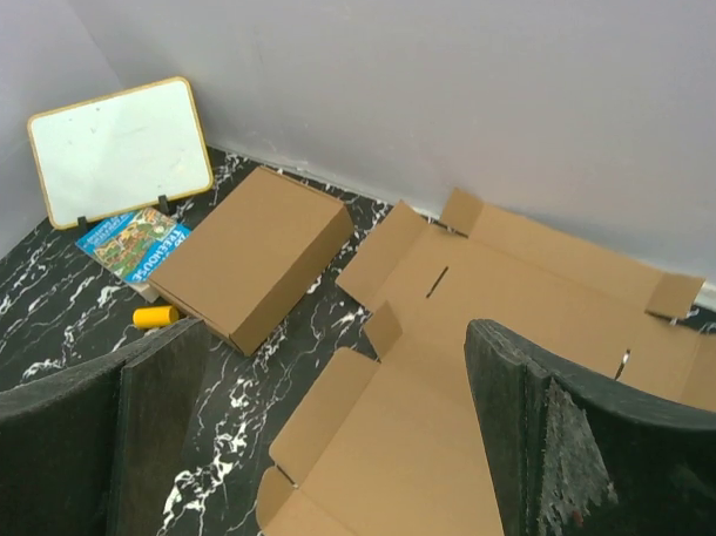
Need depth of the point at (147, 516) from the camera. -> about 4.1in
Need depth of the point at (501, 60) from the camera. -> about 20.3in
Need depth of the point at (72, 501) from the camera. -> about 3.0in
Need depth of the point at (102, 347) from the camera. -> about 27.4in
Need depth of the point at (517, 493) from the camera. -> about 4.1in
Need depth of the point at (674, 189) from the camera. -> about 20.8in
